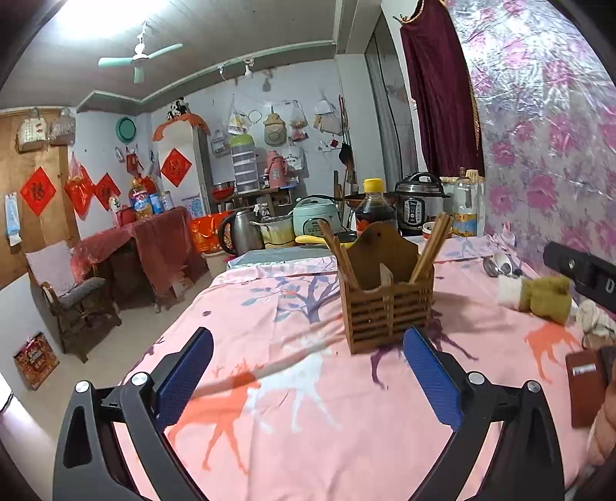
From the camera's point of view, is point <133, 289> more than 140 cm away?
Yes

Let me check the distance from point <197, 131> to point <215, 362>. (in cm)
259.4

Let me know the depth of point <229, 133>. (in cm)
229.2

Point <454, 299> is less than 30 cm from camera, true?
No

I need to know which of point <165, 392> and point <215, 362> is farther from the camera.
point <215, 362>

